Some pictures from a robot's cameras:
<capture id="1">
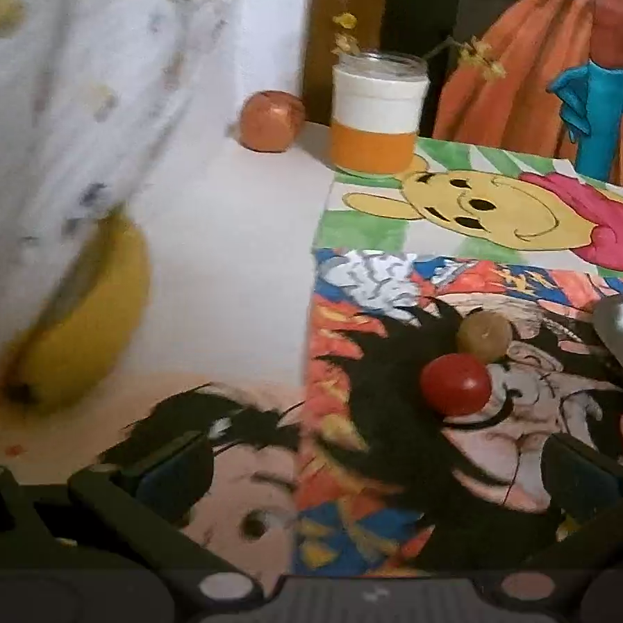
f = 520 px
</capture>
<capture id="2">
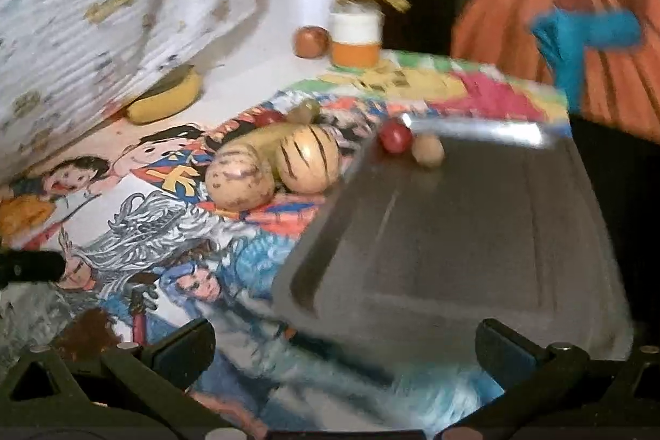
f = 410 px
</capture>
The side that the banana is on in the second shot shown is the left.
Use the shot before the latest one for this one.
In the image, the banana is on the left.
